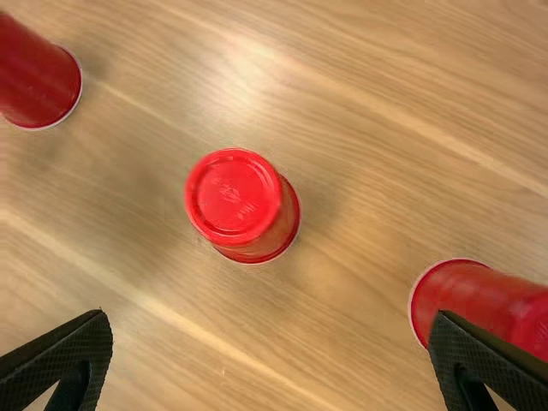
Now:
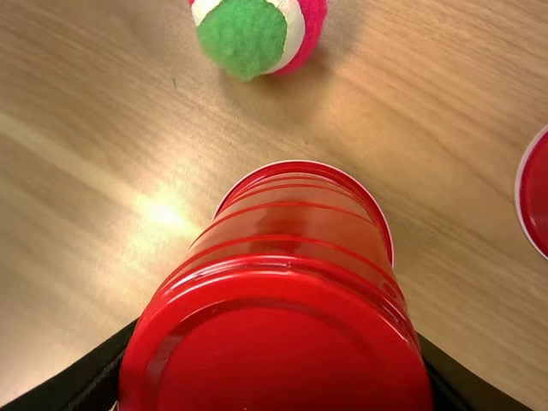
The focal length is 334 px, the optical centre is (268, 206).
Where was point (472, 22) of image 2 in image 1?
[379, 211]
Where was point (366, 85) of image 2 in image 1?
[318, 246]
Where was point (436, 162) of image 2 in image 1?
[362, 294]
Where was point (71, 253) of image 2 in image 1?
[124, 353]
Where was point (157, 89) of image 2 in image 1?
[188, 244]
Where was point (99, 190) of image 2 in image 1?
[147, 310]
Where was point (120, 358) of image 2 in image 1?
on the gripper
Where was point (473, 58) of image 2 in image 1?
[380, 232]
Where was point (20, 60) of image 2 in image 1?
[98, 222]
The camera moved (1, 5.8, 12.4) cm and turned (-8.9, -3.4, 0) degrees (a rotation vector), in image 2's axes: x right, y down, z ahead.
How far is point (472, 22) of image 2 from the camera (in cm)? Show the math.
In image 1: (379, 211)
Lens distortion: small
Corrected for the turn = (379, 211) rotated by (8.9, 3.4, 0) degrees = (403, 158)
Shift in y = 158 − 22 = 136 px
Pixels from centre = 158 − 206 = -48 px
Depth = (focal length × move down − pixels from centre × move ahead) / shift = (334 × 5.8 − (-48) × 12.4) / 136 = (1937.2 − (-595.2)) / 136 = 2532.4 / 136 = 18.6 cm
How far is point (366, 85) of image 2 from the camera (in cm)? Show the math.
In image 1: (318, 246)
Lens distortion: small
Corrected for the turn = (318, 246) rotated by (8.9, 3.4, 0) degrees = (338, 194)
Shift in y = 194 − 85 = 109 px
Pixels from centre = 194 − 206 = -12 px
Depth = (focal length × move down − pixels from centre × move ahead) / shift = (334 × 5.8 − (-12) × 12.4) / 109 = (1937.2 − (-148.8)) / 109 = 2086 / 109 = 19.1 cm
